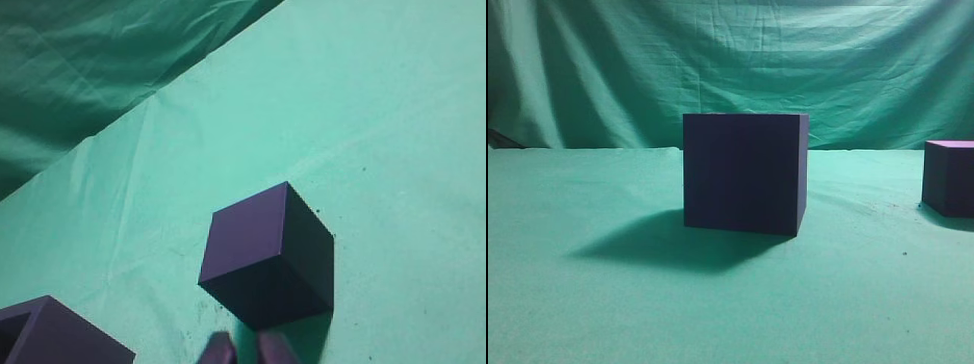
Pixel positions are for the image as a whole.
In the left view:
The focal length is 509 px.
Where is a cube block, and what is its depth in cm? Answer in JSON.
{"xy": [267, 256], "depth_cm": 25.4}
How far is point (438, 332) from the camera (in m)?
0.233
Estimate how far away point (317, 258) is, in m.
0.284
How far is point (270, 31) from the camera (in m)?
0.597
